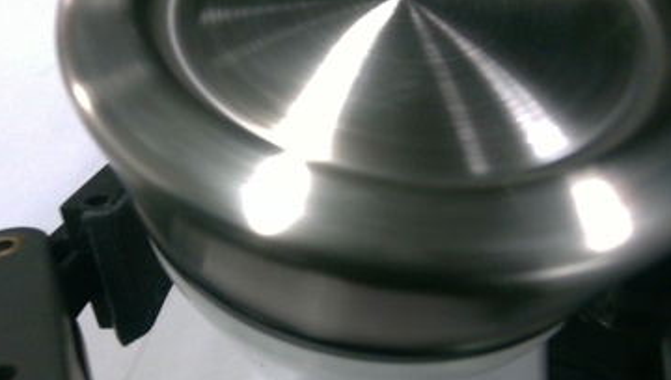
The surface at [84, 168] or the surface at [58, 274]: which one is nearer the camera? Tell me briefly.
The surface at [58, 274].
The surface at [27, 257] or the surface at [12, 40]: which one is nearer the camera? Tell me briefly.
The surface at [27, 257].
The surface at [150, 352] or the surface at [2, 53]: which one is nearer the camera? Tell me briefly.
The surface at [150, 352].
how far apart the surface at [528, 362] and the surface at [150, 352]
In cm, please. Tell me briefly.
About 19.7 cm apart.
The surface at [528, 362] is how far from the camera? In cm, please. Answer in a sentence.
It's roughly 21.6 cm from the lens.
